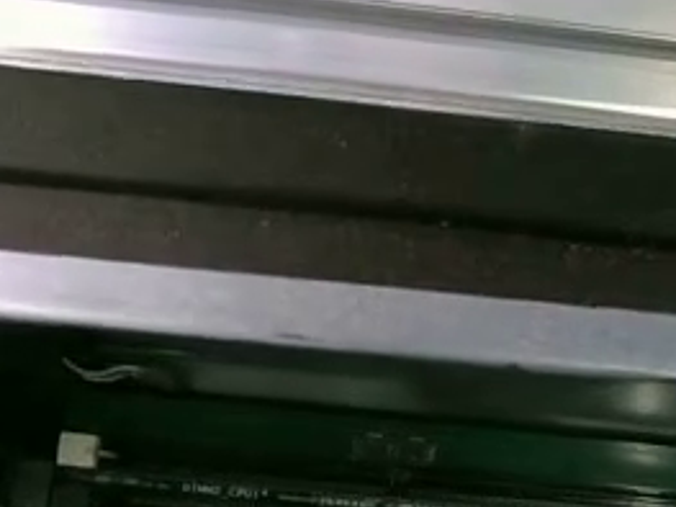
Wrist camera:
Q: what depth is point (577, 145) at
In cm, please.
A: 7.6
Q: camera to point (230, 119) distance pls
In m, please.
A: 0.075
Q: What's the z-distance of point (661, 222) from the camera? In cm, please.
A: 7.5
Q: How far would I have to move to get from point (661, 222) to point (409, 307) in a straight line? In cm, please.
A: 2.0
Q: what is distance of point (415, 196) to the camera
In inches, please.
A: 3.0
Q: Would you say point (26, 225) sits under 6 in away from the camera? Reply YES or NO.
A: YES.
